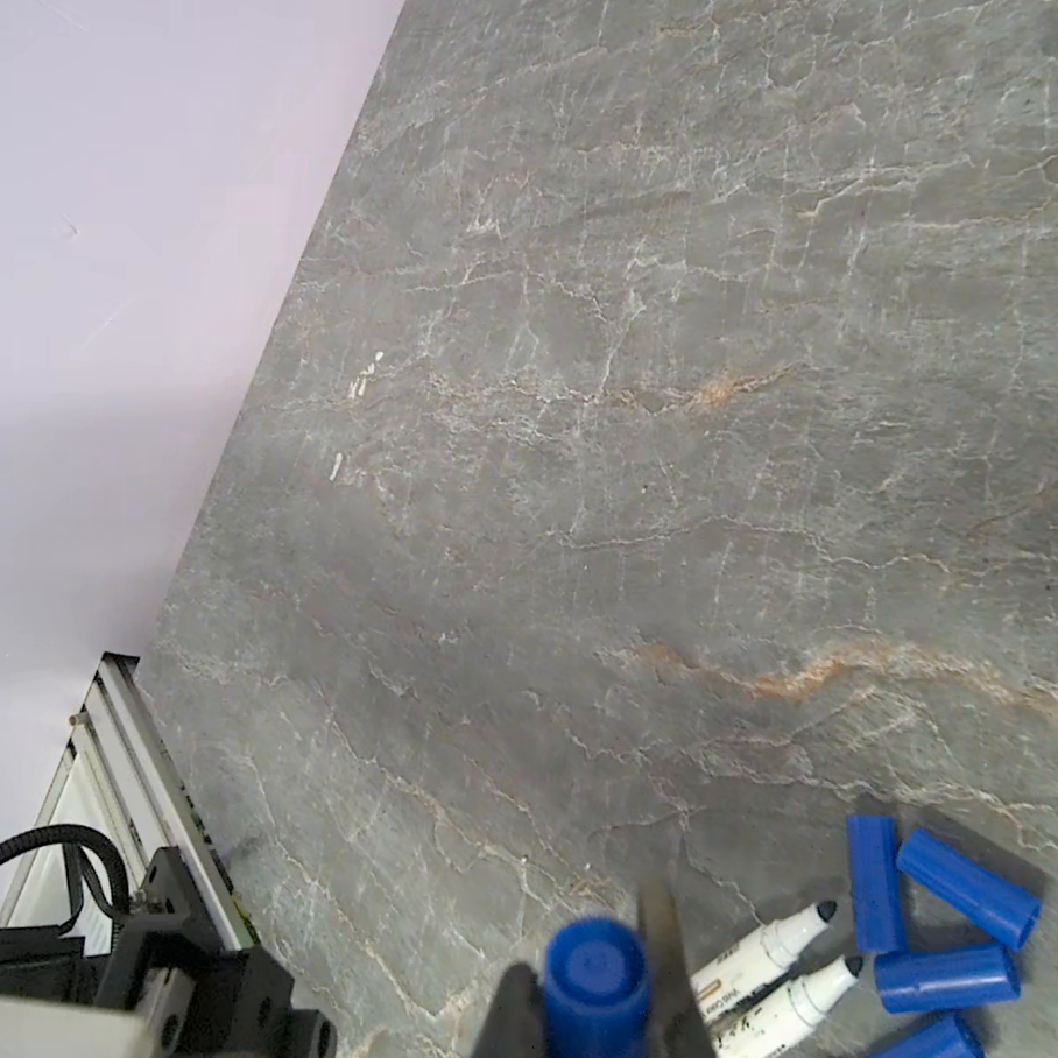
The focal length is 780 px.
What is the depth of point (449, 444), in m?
0.416
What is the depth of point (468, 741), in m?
0.356
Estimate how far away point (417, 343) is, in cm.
45.7
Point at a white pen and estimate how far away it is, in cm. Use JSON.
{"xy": [778, 1021], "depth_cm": 22.9}
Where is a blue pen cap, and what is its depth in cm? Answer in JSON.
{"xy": [918, 978], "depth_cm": 20.8}
